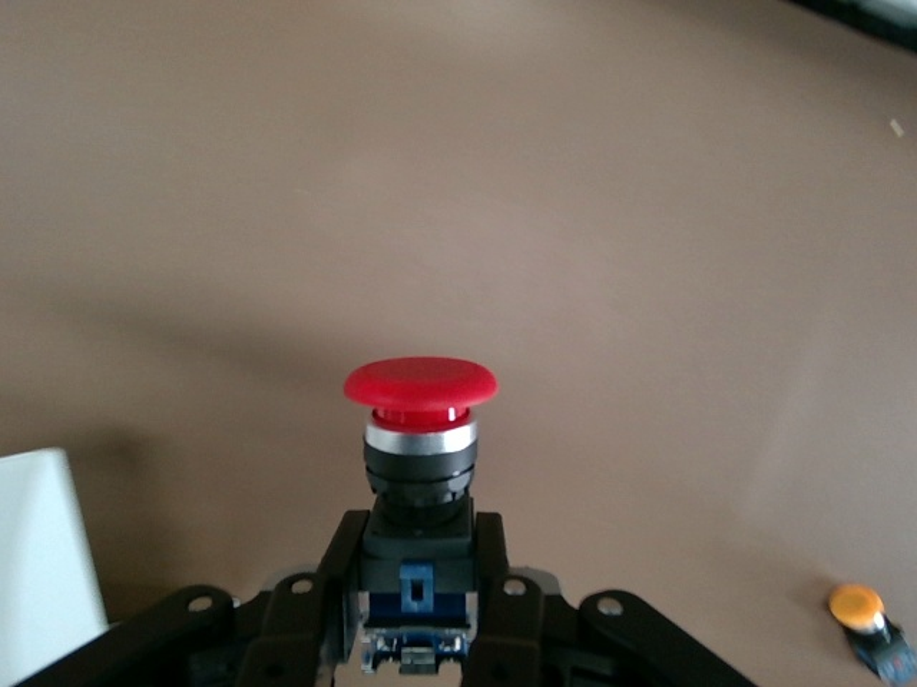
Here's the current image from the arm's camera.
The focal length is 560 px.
Tell me the width of the red button seen at (x=416, y=394) in the real world. Give it in cm. Use a full sentence.
Answer: The estimated width of the red button seen at (x=416, y=394) is 3.7 centimeters.
